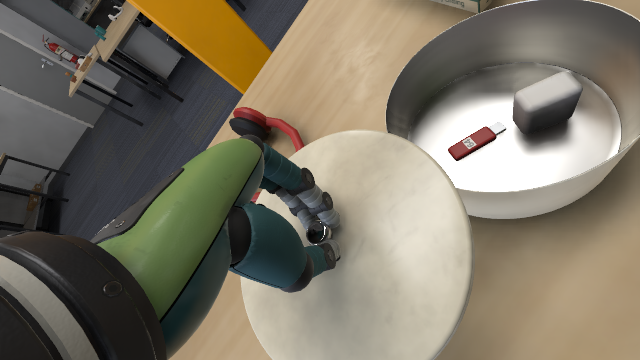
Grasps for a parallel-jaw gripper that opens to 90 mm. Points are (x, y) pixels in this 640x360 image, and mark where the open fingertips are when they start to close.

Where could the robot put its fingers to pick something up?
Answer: [[461, 126], [487, 162]]

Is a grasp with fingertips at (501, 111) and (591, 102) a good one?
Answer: Yes

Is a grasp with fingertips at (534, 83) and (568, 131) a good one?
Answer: Yes

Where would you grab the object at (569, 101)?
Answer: [[517, 88], [575, 133]]

